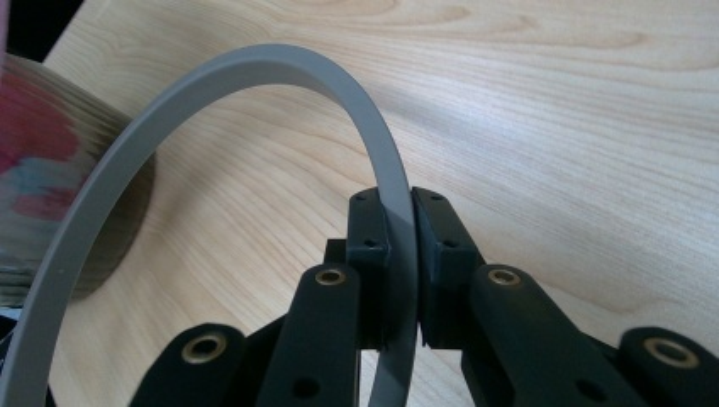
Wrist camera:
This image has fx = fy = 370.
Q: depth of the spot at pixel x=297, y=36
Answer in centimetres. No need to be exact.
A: Maybe 27 centimetres.
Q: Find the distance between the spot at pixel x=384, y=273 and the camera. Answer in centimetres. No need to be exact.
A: Close to 8 centimetres.
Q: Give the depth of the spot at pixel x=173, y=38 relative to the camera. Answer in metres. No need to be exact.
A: 0.36 metres.
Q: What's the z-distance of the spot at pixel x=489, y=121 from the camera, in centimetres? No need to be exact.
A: I'd estimate 17 centimetres.
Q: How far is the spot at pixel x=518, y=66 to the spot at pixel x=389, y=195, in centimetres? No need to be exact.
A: Around 12 centimetres.
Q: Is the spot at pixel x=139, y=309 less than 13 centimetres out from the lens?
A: No
